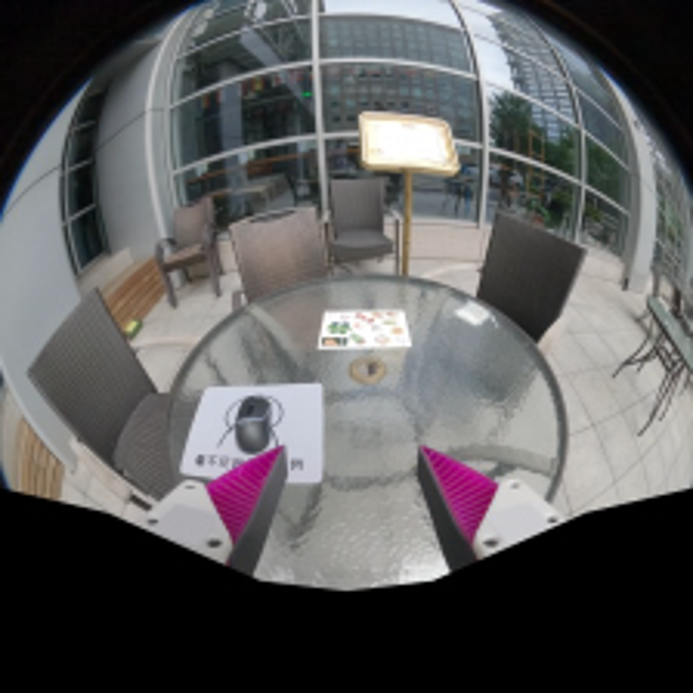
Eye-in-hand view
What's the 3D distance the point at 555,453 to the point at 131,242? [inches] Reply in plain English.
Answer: A string stretched from the point at 555,453 to the point at 131,242 would measure 152.7 in.
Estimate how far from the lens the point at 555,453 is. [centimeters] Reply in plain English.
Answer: Looking through the camera, the point at 555,453 is about 36.4 cm away.
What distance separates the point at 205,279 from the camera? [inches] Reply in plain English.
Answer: Looking through the camera, the point at 205,279 is about 113.5 in away.
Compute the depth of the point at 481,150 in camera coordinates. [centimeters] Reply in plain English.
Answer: The range from the camera to the point at 481,150 is 210.8 cm.
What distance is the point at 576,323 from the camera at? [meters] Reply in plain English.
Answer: Relative to the camera, the point at 576,323 sits at a depth of 1.910 m.
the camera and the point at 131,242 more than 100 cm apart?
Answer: Yep
